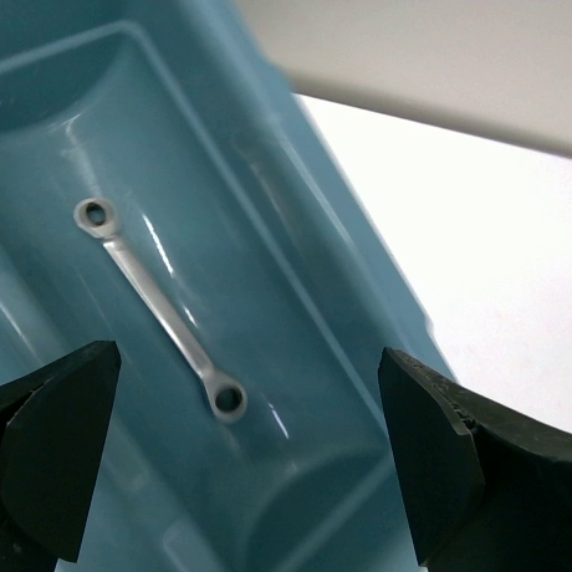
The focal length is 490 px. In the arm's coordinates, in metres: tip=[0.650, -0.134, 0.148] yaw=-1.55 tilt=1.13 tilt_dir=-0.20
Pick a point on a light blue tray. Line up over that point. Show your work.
Light blue tray: pixel (14, 111)
Going straight down, the gripper lands at: (164, 373)
Offset right in the picture ≈ -0.080 m
Offset up in the picture ≈ 0.115 m
Picture right, in the arm's axes = (cos(yaw), sin(yaw)) = (cos(-1.55), sin(-1.55)) = (0.021, -1.000)
Picture up, in the arm's axes = (-sin(yaw), cos(yaw)) = (1.000, 0.021)
Move = offset right * picture right + offset up * picture up = -0.080 * (0.021, -1.000) + 0.115 * (1.000, 0.021) = (0.113, 0.082) m
Goal = tip + move = (0.650, -0.134) + (0.113, 0.082) = (0.763, -0.052) m
Distance to move = sqrt(0.113^2 + 0.082^2) = 0.140 m
Already lined up (within 0.02 m)? 0.140 >= 0.02, so no
